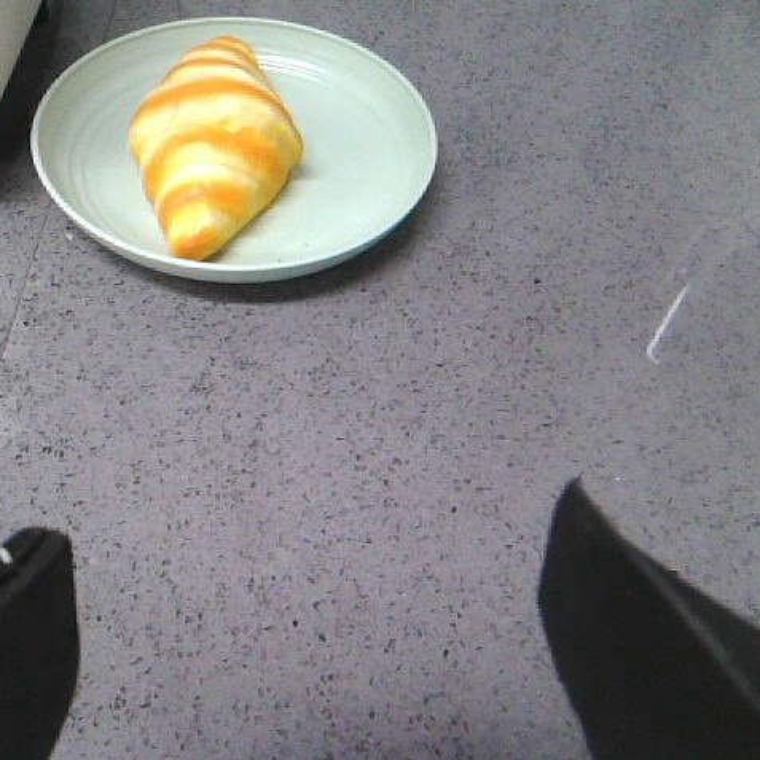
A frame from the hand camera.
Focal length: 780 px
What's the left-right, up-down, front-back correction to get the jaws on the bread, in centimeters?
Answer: 3.7 centimetres left, 3.8 centimetres up and 26.9 centimetres forward from the fingertips.
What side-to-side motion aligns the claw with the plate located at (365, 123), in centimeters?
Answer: 3.6 centimetres right.
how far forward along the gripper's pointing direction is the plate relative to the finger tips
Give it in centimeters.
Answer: About 34.3 centimetres along the axis.
